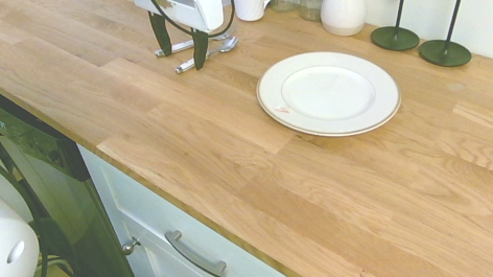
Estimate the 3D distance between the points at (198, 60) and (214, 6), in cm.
12.3
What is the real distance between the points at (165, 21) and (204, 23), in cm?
13.8
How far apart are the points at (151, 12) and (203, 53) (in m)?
0.122
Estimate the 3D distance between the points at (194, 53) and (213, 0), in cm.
12.3
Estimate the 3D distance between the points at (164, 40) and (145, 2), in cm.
7.9
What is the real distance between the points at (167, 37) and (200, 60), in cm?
9.3
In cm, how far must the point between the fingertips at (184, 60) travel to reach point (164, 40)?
5.2
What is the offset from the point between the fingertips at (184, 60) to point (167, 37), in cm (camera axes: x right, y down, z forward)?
-3.1, -4.4, -0.4
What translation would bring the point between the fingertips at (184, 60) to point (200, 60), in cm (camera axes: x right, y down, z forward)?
3.9, 0.5, -4.0
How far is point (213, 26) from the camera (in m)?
0.677
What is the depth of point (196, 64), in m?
0.759
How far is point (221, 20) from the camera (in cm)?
68.9
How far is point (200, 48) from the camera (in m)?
0.736
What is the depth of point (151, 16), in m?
0.762
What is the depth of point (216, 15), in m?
0.674
